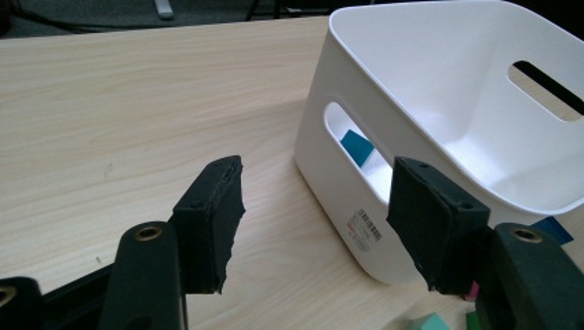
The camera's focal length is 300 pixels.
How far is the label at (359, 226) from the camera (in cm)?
21.7
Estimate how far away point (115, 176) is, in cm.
26.0
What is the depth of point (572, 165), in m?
0.290
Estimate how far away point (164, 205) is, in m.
0.253
